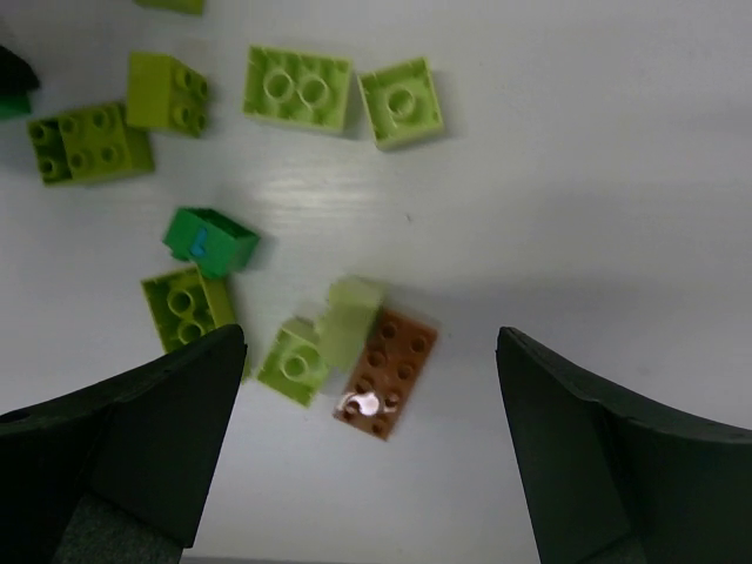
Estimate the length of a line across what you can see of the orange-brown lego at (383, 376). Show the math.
Actual size ~ 6.4 cm
Endpoints: (359, 429), (411, 320)
Size in the image = sqrt((411 - 359)**2 + (429 - 320)**2) = 121 px
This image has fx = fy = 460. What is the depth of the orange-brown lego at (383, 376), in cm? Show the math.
Distance = focal length * actual size / size in the image = 460 * 6.4 / 121 = 24.3 cm
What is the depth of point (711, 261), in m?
0.223
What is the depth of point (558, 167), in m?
0.222
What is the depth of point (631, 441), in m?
0.067
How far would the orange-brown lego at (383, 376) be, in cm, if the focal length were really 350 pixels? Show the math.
Distance = focal length * actual size / size in the image = 350 * 6.4 / 121 = 18.5 cm
